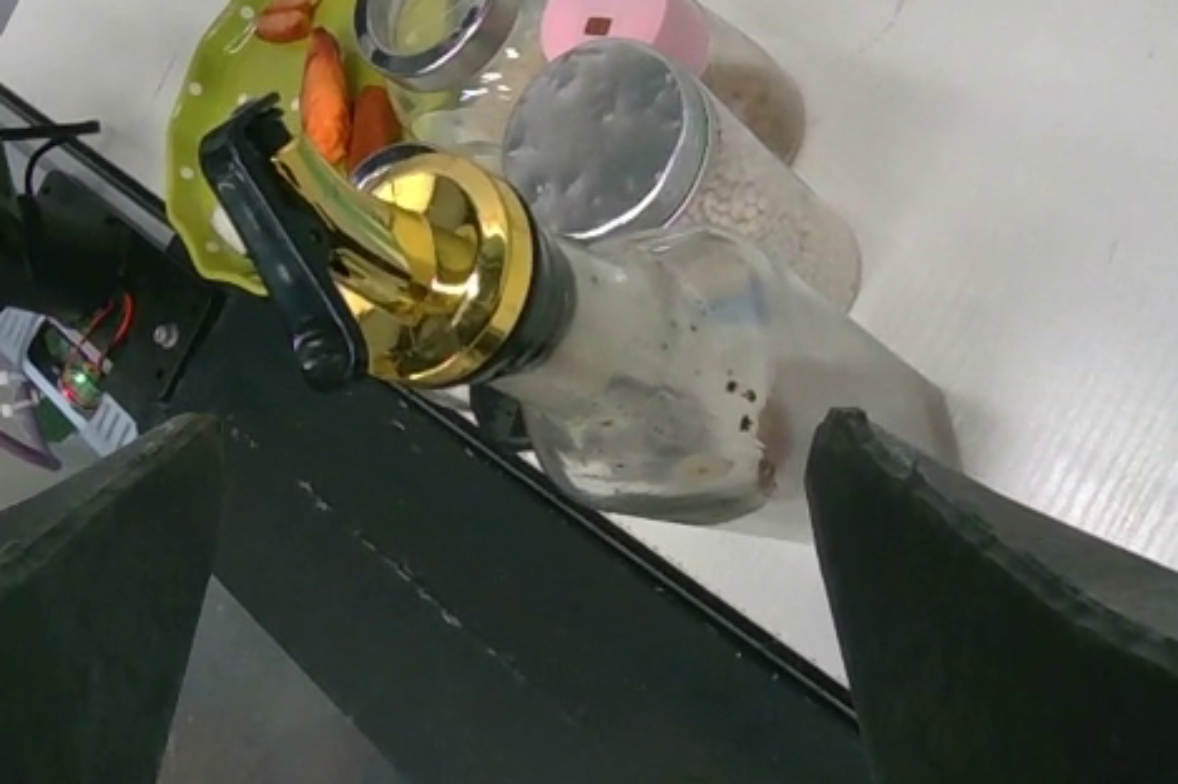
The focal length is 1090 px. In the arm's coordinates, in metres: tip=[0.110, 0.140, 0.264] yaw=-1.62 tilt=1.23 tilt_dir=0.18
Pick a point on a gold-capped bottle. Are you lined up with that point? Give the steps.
Gold-capped bottle: pixel (563, 343)
Where the gripper would land if lowered straight down: (950, 533)
Error right in the picture ≈ -0.006 m
Error up in the picture ≈ 0.019 m
Picture right, in the arm's axes = (cos(yaw), sin(yaw)) = (cos(-1.62), sin(-1.62)) = (-0.049, -0.999)
Picture up, in the arm's axes = (-sin(yaw), cos(yaw)) = (0.999, -0.049)
Move = error right × picture right + error up × picture up = -0.006 × (-0.049, -0.999) + 0.019 × (0.999, -0.049) = (0.019, 0.005) m
Goal = tip + move = (0.110, 0.140) + (0.019, 0.005) = (0.129, 0.145) m
Length of the move = √(0.019² + 0.005²) = 0.01965 m
Lined up (within 0.02 m)? 0.01965 < 0.02, so yes
